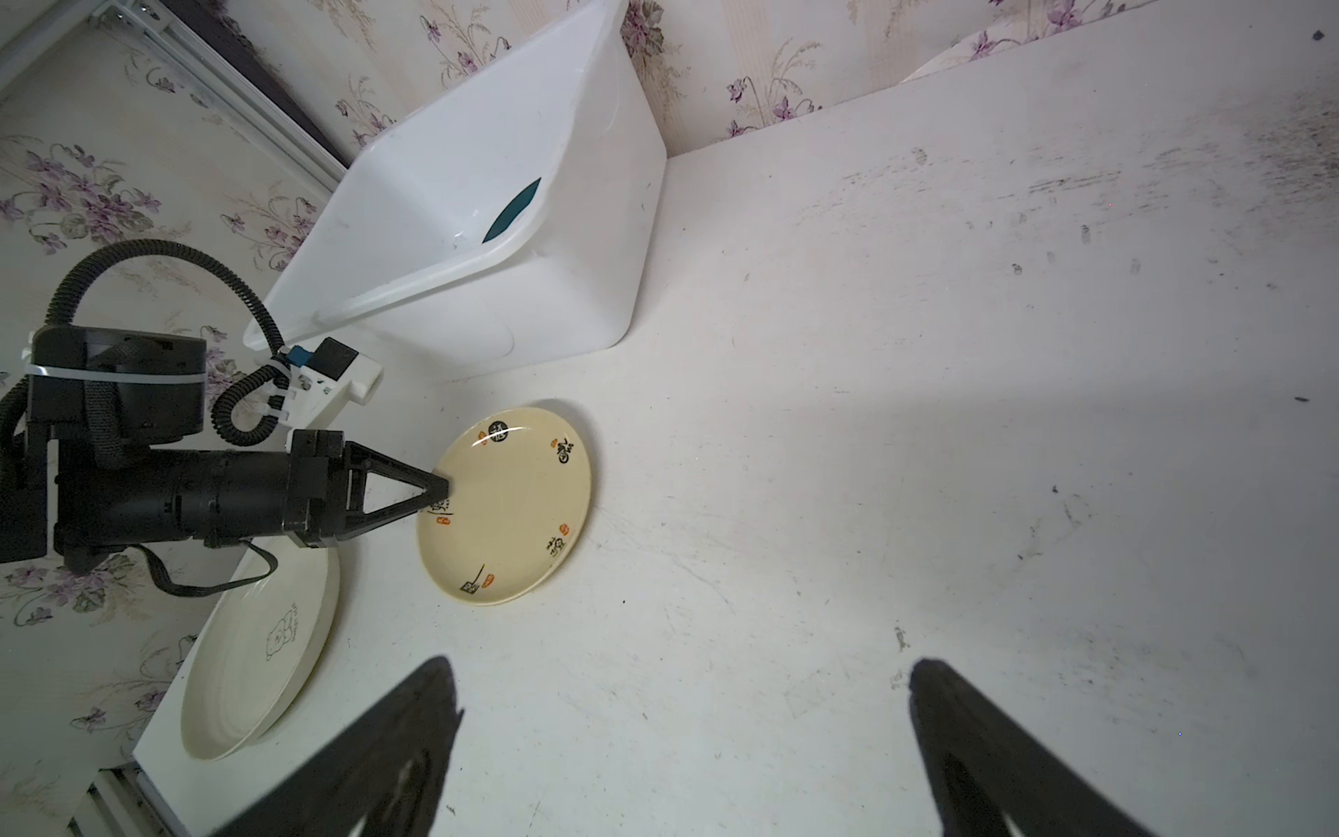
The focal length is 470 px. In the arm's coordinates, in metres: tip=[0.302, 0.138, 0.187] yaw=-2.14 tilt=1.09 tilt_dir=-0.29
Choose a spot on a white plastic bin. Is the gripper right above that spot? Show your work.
White plastic bin: pixel (448, 303)
Spot straight below the gripper: (843, 713)
Offset right in the picture ≈ -0.246 m
Offset up in the picture ≈ 0.265 m
Picture right, in the arm's axes = (cos(yaw), sin(yaw)) = (cos(-2.14), sin(-2.14)) = (-0.539, -0.842)
Picture up, in the arm's axes = (-sin(yaw), cos(yaw)) = (0.842, -0.539)
Move = offset right × picture right + offset up × picture up = -0.246 × (-0.539, -0.842) + 0.265 × (0.842, -0.539) = (0.356, 0.064) m
New position = tip + move = (0.302, 0.138) + (0.356, 0.064) = (0.658, 0.202) m
Length of the move = √(0.356² + 0.064²) = 0.362 m
Lined up (within 0.02 m)? 0.362 ≥ 0.02, so no
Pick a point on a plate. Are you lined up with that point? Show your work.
Plate: pixel (499, 533)
Spot straight below the gripper: (843, 713)
Offset right in the picture ≈ -0.258 m
Offset up in the picture ≈ 0.121 m
Picture right, in the arm's axes = (cos(yaw), sin(yaw)) = (cos(-2.14), sin(-2.14)) = (-0.539, -0.842)
Picture up, in the arm's axes = (-sin(yaw), cos(yaw)) = (0.842, -0.539)
Move = offset right × picture right + offset up × picture up = -0.258 × (-0.539, -0.842) + 0.121 × (0.842, -0.539) = (0.241, 0.152) m
New position = tip + move = (0.302, 0.138) + (0.241, 0.152) = (0.543, 0.290) m
Length of the move = √(0.241² + 0.152²) = 0.285 m
Lined up (within 0.02 m)? 0.285 ≥ 0.02, so no
